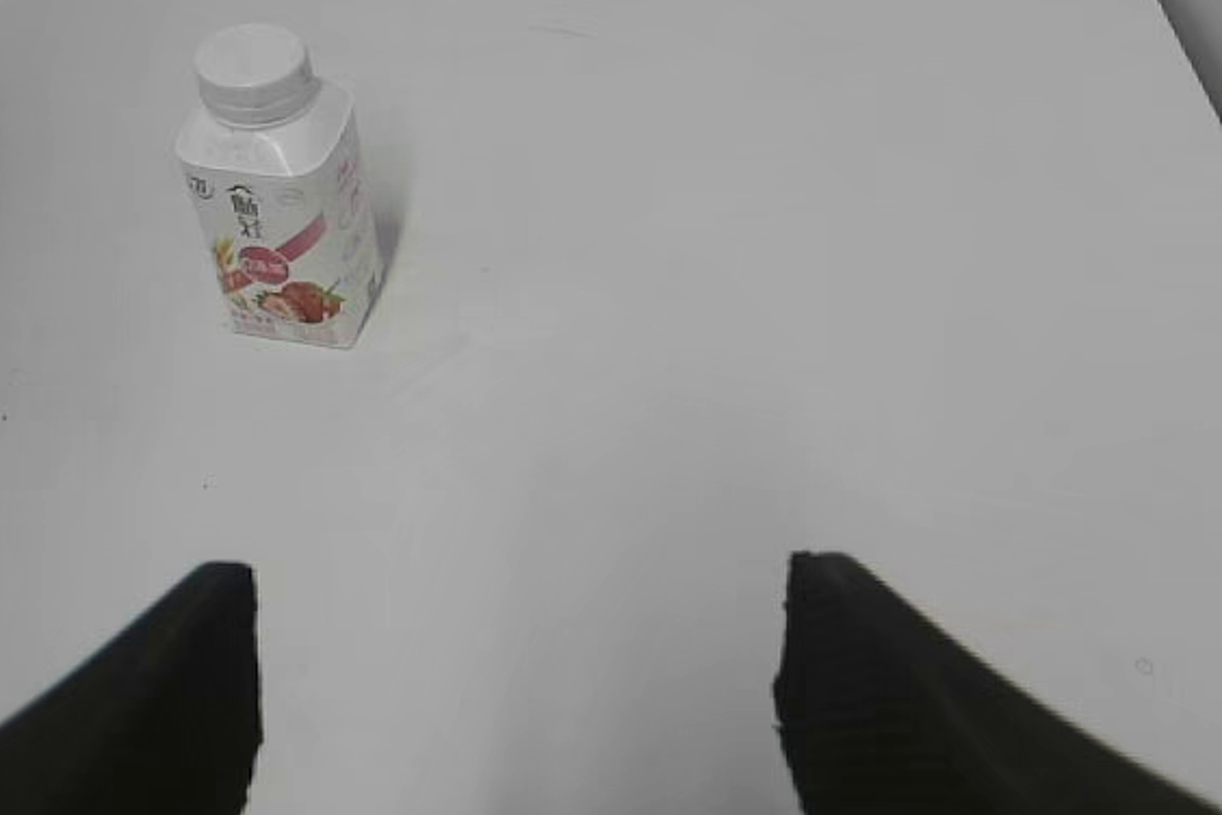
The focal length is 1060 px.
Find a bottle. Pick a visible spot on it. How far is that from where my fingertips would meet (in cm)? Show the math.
Where the fingertips would meet: at (523, 638), depth ≈ 12.1 cm
Bottle: at (274, 196), depth ≈ 37.7 cm
Forward = object depth - fingertip depth = 37.7 - 12.1 = 25.6 cm
Right of the fingertips ≈ -9.1 cm
Down from the fingertips ≈ -10.3 cm
Distance = sqrt(forward^2 + right^2 + down^2) = sqrt(25.6^2 + (-9.1)^2 + (-10.3)^2) = 29.1 cm
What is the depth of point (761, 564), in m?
0.387
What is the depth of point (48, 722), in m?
0.085
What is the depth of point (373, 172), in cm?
51.7
